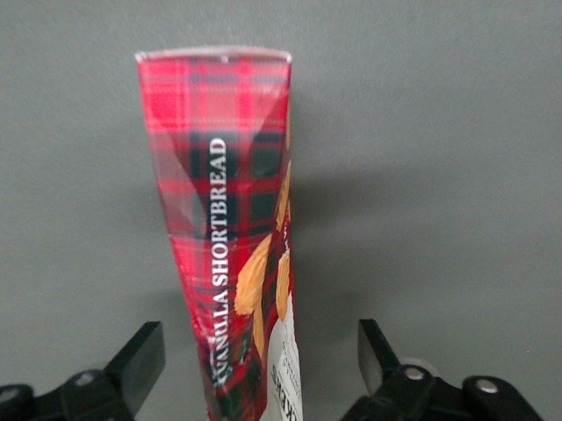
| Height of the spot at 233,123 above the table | 10.8 cm |
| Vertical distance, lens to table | 20.4 cm |
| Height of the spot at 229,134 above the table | 10.8 cm |
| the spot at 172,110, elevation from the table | 10.7 cm |
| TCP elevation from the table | 6.0 cm |
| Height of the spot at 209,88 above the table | 10.7 cm |
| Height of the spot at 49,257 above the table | 0.0 cm |
